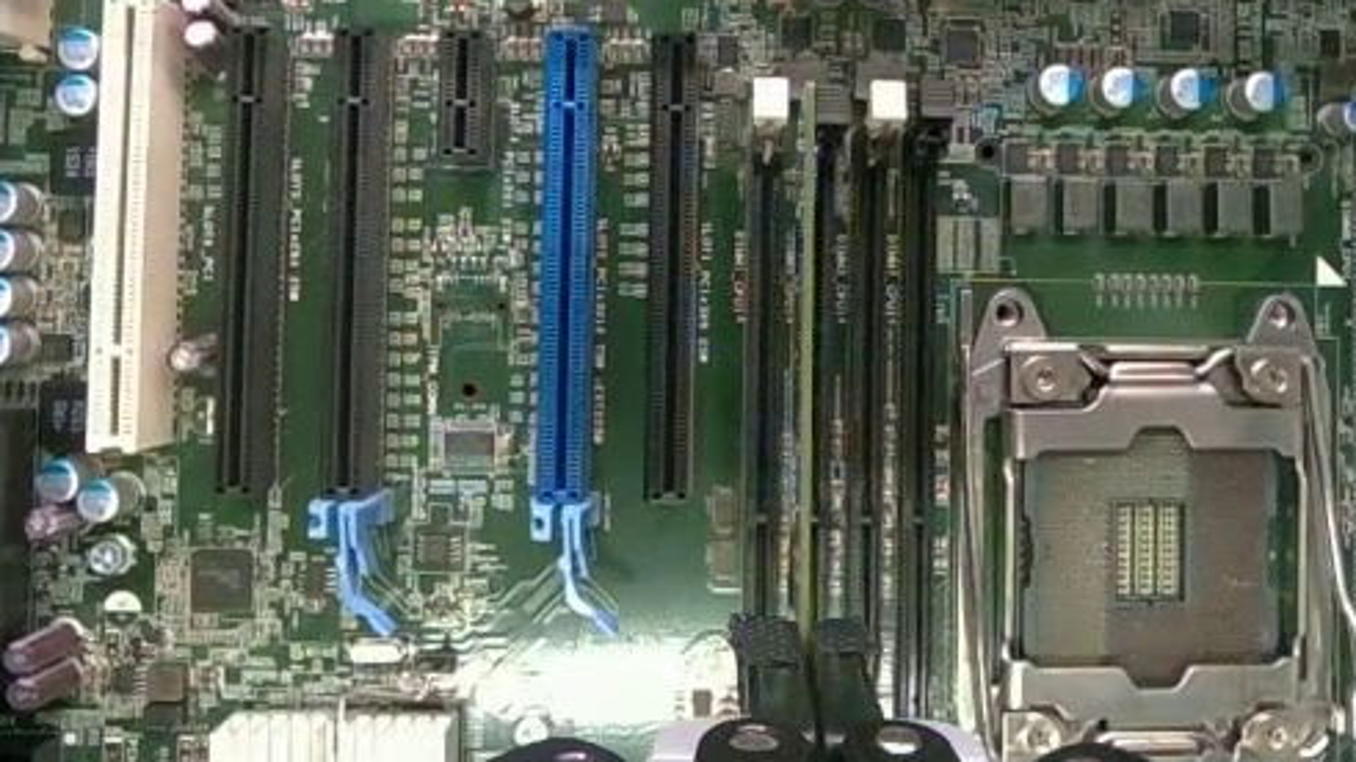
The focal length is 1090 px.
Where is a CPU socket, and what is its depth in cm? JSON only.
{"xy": [1172, 608], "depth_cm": 21.5}
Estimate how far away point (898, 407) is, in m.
0.215
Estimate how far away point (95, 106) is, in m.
0.208
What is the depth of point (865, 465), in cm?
21.5
